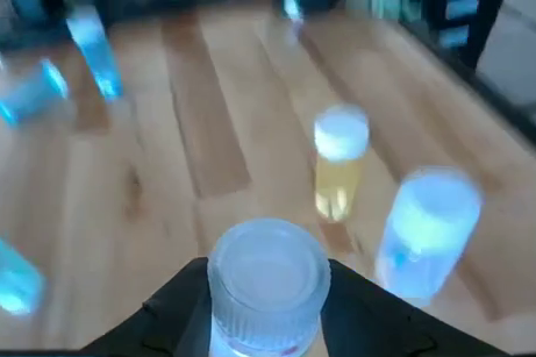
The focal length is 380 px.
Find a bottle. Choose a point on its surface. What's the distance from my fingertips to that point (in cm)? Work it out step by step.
Where the fingertips would meet: pixel (272, 278), depth ≈ 11.0 cm
Bottle: pixel (342, 128), depth ≈ 18.7 cm
Ahead = object depth − fingertip depth = 18.7 − 11.0 = 7.7 cm
Right of the fingertips ≈ 4.2 cm
Down from the fingertips ≈ -6.1 cm
Straight-line distance = √(ahead² + right² + down²) = √(7.7² + 4.2² + (-6.1)²) = 10.7 cm
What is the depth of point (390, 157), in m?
0.254
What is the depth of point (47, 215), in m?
0.259
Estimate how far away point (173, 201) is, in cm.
25.2
